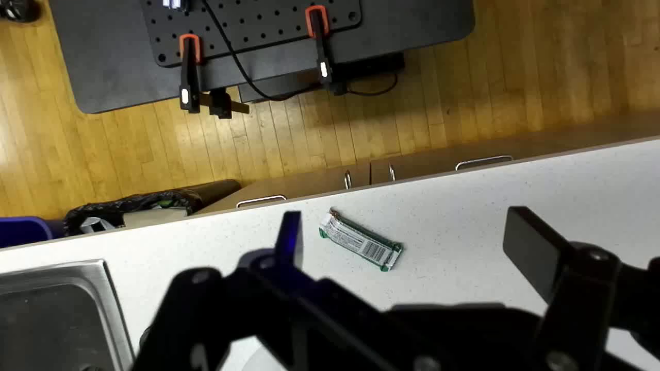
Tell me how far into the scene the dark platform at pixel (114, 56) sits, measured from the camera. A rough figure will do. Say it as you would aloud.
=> five hundred eighty-six millimetres
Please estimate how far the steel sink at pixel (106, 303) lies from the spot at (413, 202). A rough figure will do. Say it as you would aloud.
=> five hundred eighty-three millimetres
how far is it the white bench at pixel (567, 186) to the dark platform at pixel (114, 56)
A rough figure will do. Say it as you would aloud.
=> seven hundred twenty-nine millimetres
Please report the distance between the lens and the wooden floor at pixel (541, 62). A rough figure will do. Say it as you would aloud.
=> one thousand three hundred forty-six millimetres
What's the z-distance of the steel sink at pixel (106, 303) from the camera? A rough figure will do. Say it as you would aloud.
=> six hundred ninety-one millimetres
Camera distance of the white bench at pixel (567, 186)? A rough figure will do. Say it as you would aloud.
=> five hundred seventy-eight millimetres
